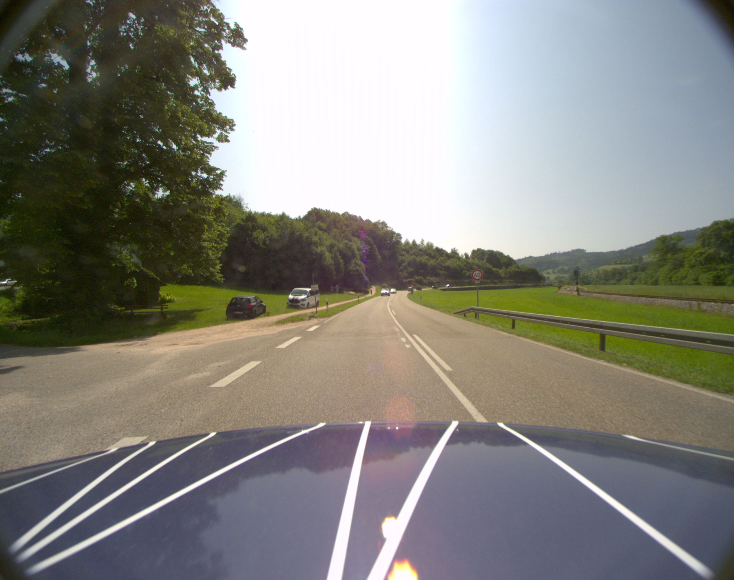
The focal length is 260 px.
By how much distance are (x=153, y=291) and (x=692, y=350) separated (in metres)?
32.2

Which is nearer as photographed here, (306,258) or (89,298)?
(89,298)

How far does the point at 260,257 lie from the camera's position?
51424 millimetres

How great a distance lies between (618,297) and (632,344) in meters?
38.5

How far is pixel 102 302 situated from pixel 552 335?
2333 cm

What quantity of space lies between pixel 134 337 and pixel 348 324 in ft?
29.2

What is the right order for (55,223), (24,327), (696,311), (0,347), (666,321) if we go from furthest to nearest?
(696,311) → (24,327) → (666,321) → (55,223) → (0,347)

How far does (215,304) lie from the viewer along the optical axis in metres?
24.0

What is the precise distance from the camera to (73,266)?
13664 millimetres

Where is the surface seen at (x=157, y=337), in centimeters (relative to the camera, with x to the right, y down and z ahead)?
(-884, 185, 1079)

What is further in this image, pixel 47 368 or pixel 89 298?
pixel 89 298

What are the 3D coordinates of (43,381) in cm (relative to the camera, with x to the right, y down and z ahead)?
(-673, 184, 534)

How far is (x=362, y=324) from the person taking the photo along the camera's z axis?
13130 millimetres

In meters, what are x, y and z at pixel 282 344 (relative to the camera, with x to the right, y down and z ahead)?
(-2.83, 1.69, 8.45)

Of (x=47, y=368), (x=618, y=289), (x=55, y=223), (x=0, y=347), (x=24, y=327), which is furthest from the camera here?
(x=618, y=289)

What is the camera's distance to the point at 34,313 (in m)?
20.2

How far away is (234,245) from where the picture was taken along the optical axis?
54.9 meters

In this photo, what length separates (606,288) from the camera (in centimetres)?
5315

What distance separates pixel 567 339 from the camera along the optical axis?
10284 millimetres

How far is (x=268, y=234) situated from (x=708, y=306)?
192 ft

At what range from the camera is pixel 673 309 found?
20.0 meters

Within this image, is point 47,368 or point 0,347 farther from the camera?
point 0,347

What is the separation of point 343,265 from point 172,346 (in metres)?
59.3
